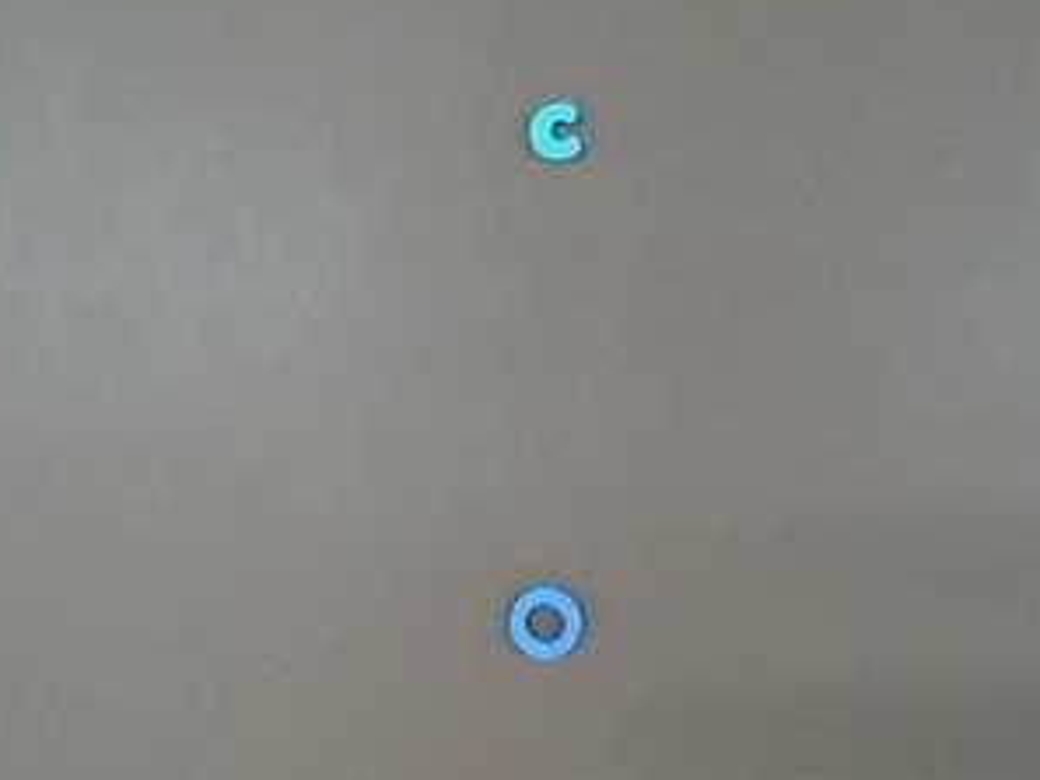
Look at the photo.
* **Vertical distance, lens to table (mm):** 620
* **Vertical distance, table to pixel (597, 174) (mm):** 0
